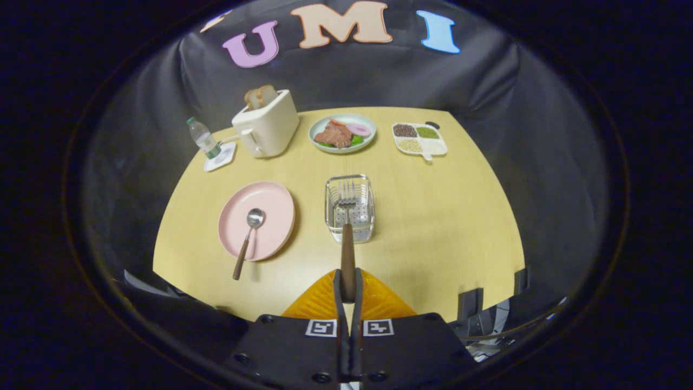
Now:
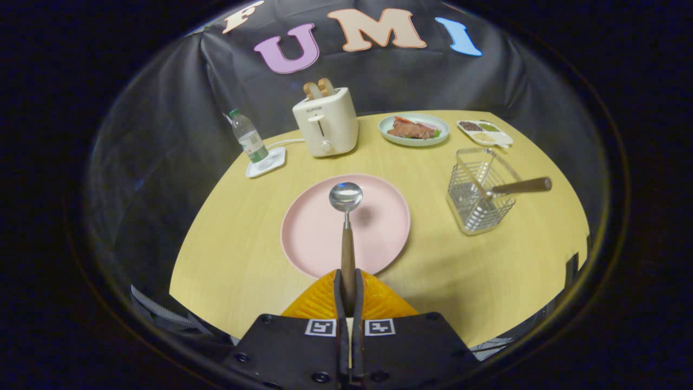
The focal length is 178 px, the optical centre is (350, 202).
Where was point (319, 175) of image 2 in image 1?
[254, 174]
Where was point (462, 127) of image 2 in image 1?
[394, 131]
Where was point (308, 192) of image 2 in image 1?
[239, 192]
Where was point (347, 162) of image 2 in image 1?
[276, 164]
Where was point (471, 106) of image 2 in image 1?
[427, 105]
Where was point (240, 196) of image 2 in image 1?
[199, 188]
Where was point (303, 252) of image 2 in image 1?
[232, 239]
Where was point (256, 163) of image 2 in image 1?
[212, 159]
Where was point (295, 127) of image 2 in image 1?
hidden
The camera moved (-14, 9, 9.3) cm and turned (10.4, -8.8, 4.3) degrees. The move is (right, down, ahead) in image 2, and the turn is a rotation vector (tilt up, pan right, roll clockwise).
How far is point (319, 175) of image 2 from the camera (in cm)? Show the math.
In image 1: (254, 174)
Lens distortion: too large to triangulate
Estimated depth ≈ 40.4 cm
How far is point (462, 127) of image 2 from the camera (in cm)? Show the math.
In image 1: (394, 131)
Lens distortion: too large to triangulate
Estimated depth ≈ 41.3 cm
